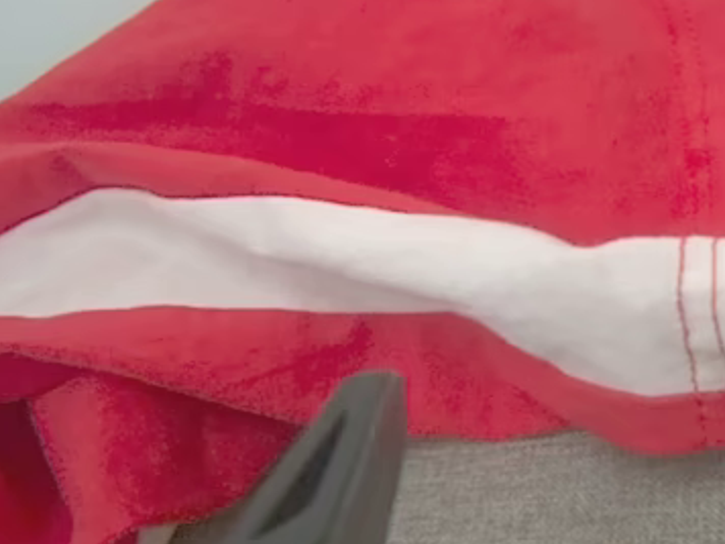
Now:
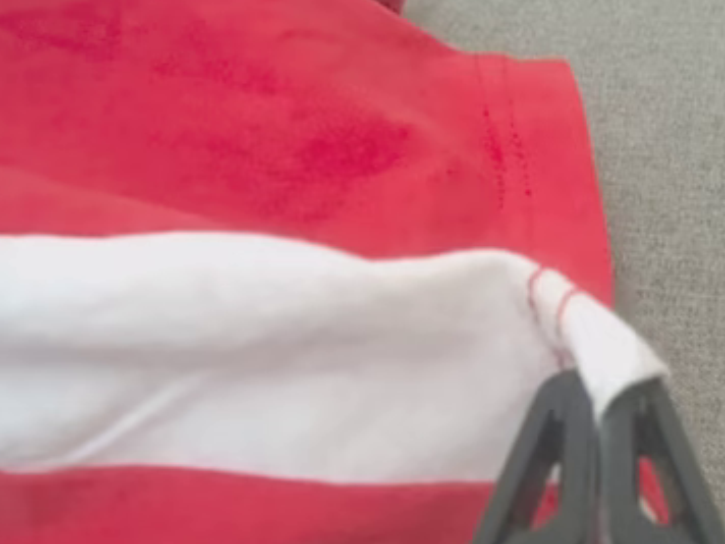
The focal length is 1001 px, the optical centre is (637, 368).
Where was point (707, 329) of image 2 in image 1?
out of view
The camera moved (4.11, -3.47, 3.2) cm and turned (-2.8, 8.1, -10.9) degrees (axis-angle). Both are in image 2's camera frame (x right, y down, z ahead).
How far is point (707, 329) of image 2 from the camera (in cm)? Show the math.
In image 1: out of view, so can't triangulate
Depth by eye ≈ 18.4 cm
